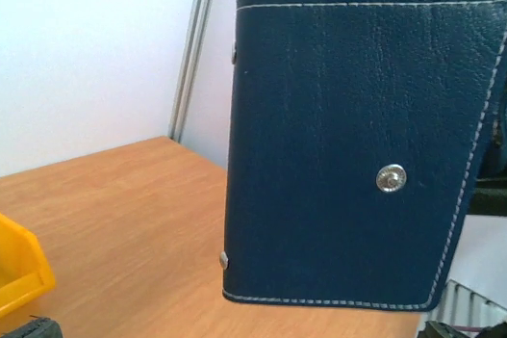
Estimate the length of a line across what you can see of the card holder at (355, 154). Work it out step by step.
True size: about 7.6 cm
Edge pixels: (230, 138), (485, 150)
Apparent size = sqrt((485 - 230)^2 + (150 - 138)^2) = 255 px
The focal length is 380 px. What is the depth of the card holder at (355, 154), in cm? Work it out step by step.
Distance = focal length * true size / apparent size = 380 * 7.6 / 255 = 11.3 cm
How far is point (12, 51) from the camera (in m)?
0.56
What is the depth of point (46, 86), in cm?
63.7
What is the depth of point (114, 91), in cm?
76.3
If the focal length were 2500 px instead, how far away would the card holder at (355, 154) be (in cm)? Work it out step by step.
Distance = focal length * true size / apparent size = 2500 * 7.6 / 255 = 74.5 cm
